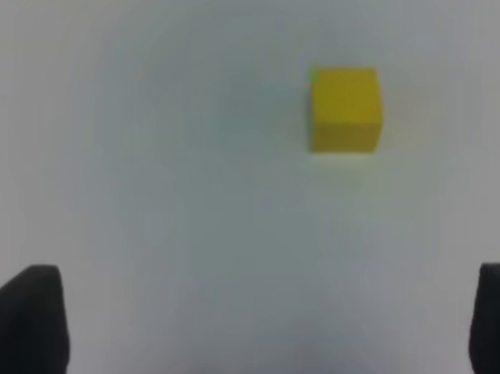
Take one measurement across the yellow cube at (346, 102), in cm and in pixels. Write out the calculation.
True size ~ 5.2 cm
Edge pixels: (346, 68), (346, 152)
Size in the image = 152 - 68 = 84 px
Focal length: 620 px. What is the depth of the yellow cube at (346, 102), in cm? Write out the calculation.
Depth = focal length * true size / size in the image = 620 * 5.2 / 84 = 38.4 cm
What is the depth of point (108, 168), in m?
0.386
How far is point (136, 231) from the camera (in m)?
0.364
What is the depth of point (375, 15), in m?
0.451
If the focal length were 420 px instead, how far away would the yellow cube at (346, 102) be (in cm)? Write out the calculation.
Depth = focal length * true size / size in the image = 420 * 5.2 / 84 = 26.0 cm
